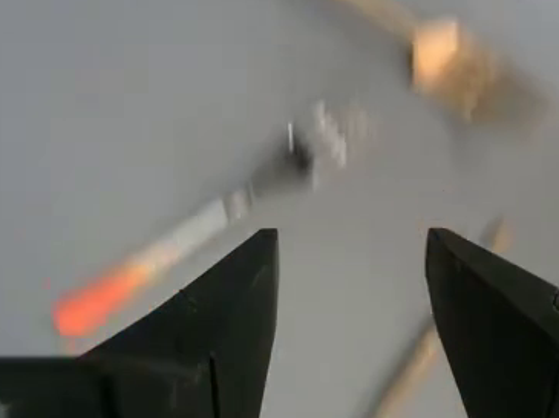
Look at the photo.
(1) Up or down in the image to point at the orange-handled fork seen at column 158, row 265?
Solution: Down.
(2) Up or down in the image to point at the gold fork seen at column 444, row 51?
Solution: Up.
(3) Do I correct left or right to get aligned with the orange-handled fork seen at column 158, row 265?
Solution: Left.
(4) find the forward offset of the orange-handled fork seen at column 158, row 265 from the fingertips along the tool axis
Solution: Approximately 10.3 cm.
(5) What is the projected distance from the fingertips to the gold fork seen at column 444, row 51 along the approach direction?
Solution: Approximately 12.5 cm.
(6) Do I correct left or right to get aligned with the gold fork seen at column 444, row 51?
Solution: Right.
